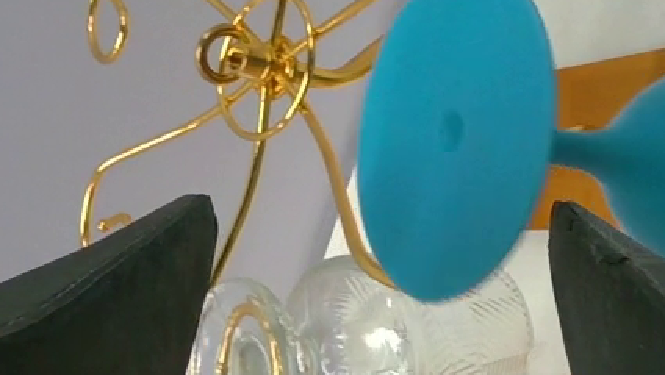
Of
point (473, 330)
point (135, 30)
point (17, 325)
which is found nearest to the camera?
point (17, 325)

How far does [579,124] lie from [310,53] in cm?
30.2

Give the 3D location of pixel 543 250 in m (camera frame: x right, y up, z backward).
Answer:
(0.163, -0.049, -0.513)

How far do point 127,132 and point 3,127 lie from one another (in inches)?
3.48

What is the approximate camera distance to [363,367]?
8.52 inches

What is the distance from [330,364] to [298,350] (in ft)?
0.046

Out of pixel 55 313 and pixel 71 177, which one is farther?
pixel 71 177

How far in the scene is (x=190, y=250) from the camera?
0.137 metres

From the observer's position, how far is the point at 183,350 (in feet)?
0.442

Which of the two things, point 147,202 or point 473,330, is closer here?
point 473,330

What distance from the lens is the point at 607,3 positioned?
0.481 meters

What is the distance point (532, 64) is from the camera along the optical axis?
138 mm

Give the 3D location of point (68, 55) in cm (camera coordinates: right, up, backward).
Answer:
(-18.8, 9.6, -50.0)

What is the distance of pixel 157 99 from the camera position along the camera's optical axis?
0.554m

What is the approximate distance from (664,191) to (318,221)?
54.9 cm

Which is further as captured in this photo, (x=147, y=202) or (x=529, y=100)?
(x=147, y=202)

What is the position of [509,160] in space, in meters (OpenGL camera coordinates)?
(0.038, 0.006, -0.143)

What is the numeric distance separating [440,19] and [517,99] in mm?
30

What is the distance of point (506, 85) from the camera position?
14.4 cm

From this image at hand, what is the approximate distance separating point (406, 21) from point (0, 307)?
0.111m

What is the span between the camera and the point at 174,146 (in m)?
0.580

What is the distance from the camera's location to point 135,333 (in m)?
0.112

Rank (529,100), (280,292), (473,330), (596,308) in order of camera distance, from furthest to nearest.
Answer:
(280,292)
(473,330)
(529,100)
(596,308)
